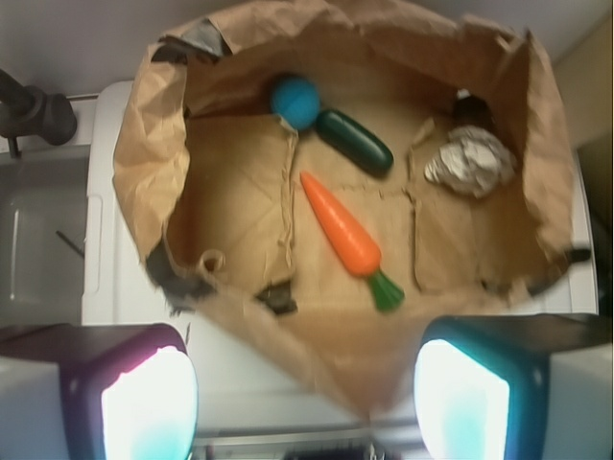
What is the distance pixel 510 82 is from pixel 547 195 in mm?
72

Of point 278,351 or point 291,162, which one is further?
point 291,162

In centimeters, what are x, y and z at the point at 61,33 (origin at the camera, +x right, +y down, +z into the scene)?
(-18.5, -16.3, 23.1)

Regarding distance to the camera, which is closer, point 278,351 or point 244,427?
point 278,351

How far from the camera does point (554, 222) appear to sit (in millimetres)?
151

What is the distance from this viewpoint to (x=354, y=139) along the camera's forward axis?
0.841 ft

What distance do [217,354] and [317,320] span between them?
8.4cm

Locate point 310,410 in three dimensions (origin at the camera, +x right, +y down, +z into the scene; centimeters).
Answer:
(1.5, 13.9, 24.5)

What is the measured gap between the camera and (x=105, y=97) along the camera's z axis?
28.7 cm

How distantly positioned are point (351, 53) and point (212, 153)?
135 millimetres

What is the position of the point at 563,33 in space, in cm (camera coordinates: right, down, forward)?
(20.8, -15.4, 21.0)

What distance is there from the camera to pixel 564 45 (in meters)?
0.22

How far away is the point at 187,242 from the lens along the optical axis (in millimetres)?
259

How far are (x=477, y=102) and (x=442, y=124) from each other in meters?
0.03

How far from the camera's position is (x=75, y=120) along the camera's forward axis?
29.3 cm

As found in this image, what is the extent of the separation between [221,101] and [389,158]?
0.485 feet

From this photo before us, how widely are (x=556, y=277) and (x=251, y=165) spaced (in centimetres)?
21.8

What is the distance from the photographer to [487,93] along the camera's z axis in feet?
0.66

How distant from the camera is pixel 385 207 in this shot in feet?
0.87

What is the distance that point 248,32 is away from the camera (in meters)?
0.18

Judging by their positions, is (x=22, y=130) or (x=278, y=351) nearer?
(x=278, y=351)
